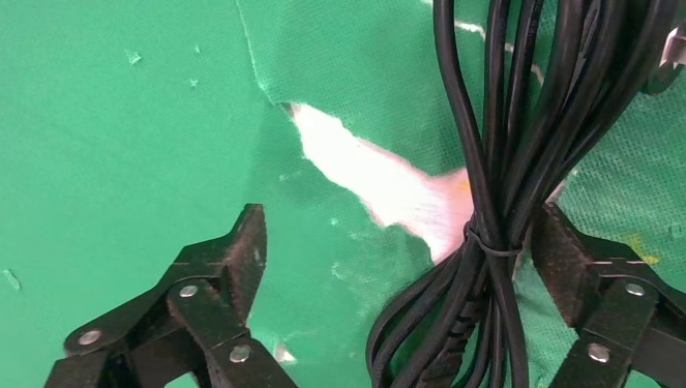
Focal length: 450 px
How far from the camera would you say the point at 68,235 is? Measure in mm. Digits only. 267
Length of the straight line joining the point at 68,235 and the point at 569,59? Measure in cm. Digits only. 27.1
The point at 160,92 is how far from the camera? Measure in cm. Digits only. 20.9
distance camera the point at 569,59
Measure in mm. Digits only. 113
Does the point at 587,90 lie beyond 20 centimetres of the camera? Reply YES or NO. NO.
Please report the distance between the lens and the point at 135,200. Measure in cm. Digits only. 23.7
